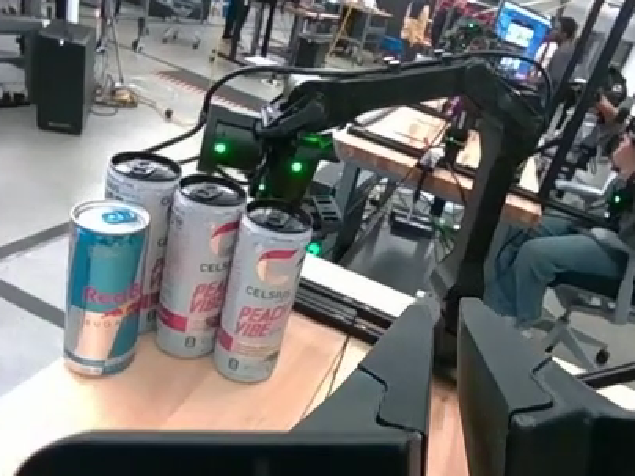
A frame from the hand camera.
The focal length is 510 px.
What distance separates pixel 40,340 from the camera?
Approx. 179.9 cm.
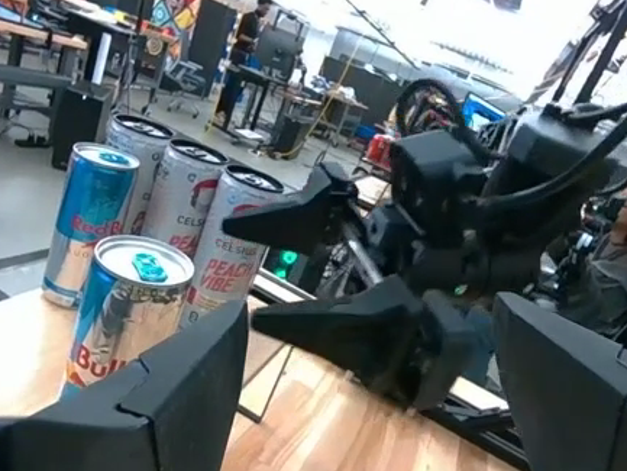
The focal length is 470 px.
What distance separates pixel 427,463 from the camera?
Approx. 61.5 cm.
